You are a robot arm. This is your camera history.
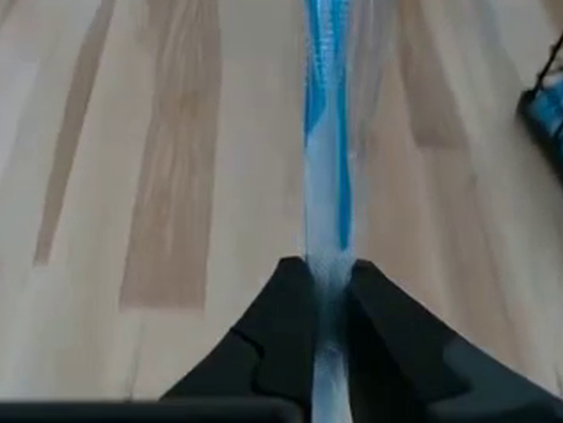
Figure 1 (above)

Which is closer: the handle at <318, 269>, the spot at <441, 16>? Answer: It's the handle at <318, 269>.
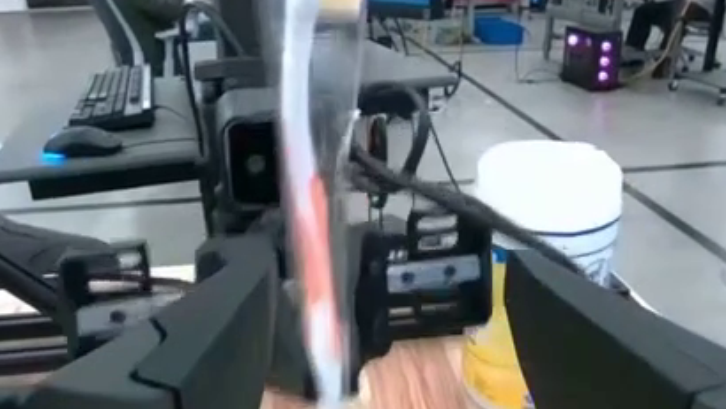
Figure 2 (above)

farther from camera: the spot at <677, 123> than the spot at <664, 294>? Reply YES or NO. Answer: YES
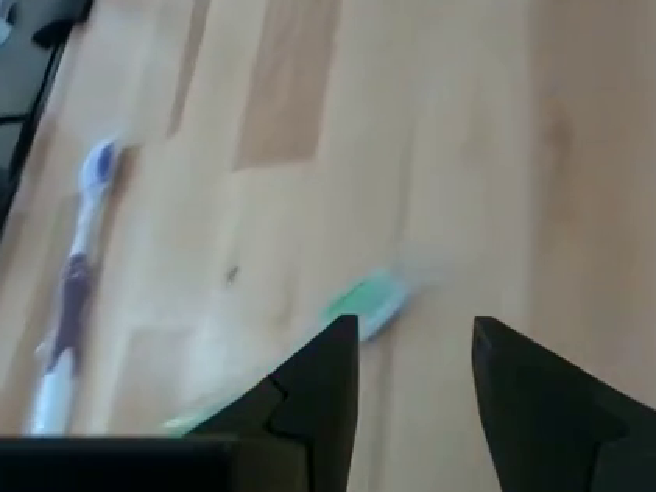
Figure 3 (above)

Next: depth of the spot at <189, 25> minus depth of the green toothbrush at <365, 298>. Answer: The spot at <189, 25> is 12.8 centimetres farther back.
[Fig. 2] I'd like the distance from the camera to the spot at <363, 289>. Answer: The camera is 23.7 centimetres from the spot at <363, 289>.
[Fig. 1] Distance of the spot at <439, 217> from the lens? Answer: It's 35.0 centimetres away.
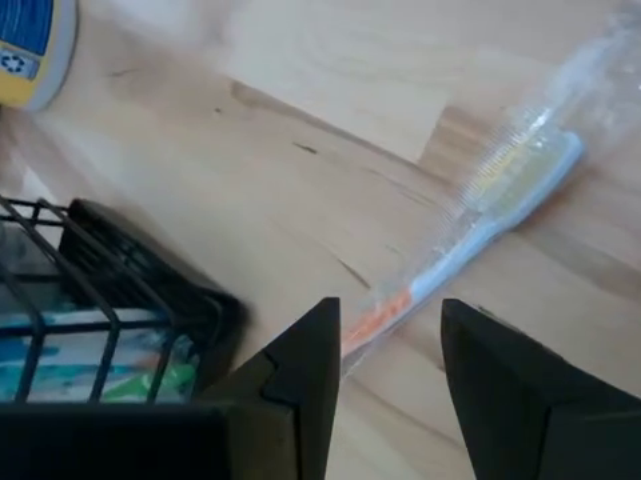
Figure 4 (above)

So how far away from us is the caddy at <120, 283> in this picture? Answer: Approximately 19.0 centimetres.
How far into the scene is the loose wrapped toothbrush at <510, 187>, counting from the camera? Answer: The loose wrapped toothbrush at <510, 187> sits about 12.6 centimetres away.
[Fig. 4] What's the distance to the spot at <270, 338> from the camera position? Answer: The spot at <270, 338> sits about 18.3 centimetres away.
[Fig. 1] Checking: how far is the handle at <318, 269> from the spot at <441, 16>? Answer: It's about 42.0 centimetres.
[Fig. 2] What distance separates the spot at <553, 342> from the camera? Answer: 8.8 centimetres or so.
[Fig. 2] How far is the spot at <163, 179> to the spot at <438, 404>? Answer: roughly 60.5 centimetres
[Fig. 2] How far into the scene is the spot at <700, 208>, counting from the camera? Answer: Its depth is about 290.6 centimetres.
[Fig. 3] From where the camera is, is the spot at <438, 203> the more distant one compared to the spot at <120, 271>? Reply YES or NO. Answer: NO
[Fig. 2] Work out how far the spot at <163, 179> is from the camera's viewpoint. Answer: Looks like 92.1 centimetres.
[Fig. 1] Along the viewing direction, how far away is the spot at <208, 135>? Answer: Depth: 38.0 centimetres.
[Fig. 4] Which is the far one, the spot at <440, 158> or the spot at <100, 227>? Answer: The spot at <100, 227> is the farther one.
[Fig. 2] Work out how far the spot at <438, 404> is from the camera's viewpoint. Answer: 51.1 centimetres.
